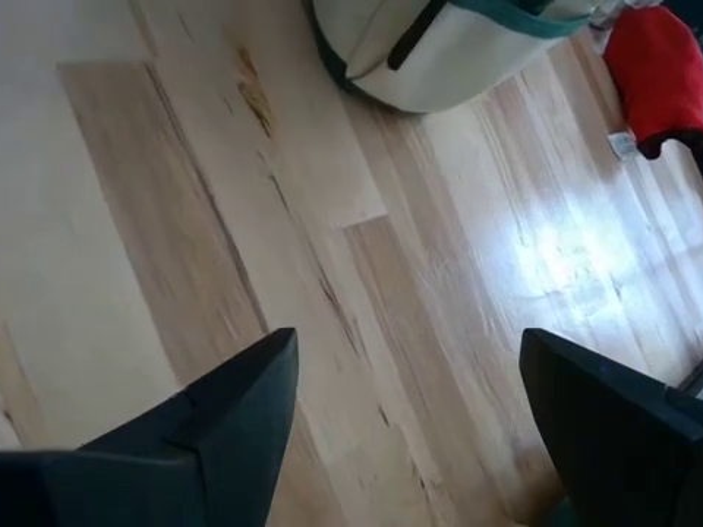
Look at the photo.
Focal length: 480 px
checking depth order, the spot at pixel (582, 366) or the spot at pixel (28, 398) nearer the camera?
spot at pixel (582, 366)
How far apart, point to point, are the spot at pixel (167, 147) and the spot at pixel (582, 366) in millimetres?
198
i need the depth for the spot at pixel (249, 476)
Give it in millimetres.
75
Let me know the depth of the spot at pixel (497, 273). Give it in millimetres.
299
